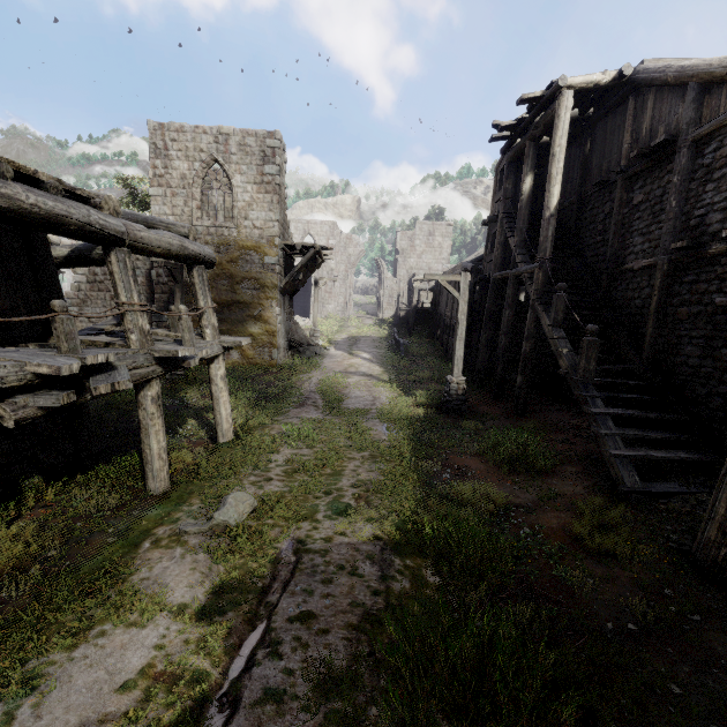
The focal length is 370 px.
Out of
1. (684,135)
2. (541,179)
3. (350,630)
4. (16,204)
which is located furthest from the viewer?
(541,179)

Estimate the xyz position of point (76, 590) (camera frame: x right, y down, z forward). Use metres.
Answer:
(-3.48, 2.75, 4.50)

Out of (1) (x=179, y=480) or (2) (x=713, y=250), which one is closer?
(1) (x=179, y=480)

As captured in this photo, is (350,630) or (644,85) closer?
(350,630)

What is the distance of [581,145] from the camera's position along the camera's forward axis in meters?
14.1

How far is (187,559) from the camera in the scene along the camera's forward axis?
16.4 feet

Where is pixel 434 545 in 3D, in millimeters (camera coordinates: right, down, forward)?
(1054, 2698, 5474)

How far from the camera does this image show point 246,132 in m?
17.4

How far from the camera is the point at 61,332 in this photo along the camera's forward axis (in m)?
5.37

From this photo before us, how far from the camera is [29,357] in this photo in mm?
4931

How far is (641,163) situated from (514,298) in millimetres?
5389

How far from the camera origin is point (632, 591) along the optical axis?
4.90 meters

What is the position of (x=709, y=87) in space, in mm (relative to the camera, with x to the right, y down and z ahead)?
(8168, -6531, 8675)

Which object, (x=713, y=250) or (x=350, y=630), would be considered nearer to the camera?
(x=350, y=630)

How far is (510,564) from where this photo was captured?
503 centimetres

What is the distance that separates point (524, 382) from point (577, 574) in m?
8.27

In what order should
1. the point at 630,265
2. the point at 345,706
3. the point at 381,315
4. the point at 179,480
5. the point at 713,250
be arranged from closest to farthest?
the point at 345,706 → the point at 179,480 → the point at 713,250 → the point at 630,265 → the point at 381,315

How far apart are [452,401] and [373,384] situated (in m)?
3.98

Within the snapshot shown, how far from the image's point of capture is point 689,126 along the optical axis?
8981 mm

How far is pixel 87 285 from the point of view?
19.2 metres

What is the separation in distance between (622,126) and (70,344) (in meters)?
15.8

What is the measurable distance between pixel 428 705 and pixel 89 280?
75.2ft

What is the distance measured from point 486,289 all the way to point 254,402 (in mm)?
12708
